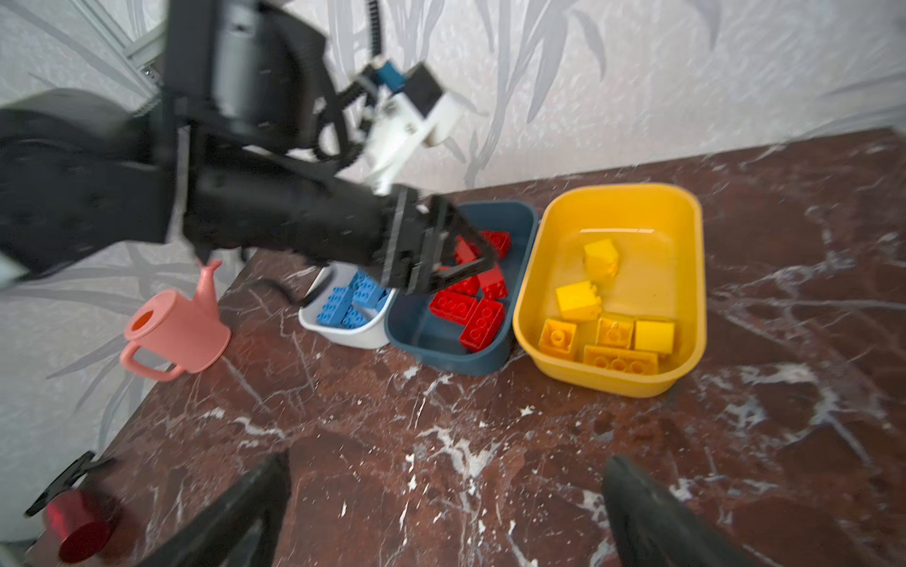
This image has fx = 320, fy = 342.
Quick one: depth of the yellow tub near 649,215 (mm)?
approx. 408 millimetres
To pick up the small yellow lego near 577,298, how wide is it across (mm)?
approx. 45 millimetres
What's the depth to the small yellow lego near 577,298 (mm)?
approx. 367 millimetres
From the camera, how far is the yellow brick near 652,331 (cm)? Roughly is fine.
approx. 32 centimetres
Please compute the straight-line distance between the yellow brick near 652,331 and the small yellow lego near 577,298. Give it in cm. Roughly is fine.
approx. 8 centimetres
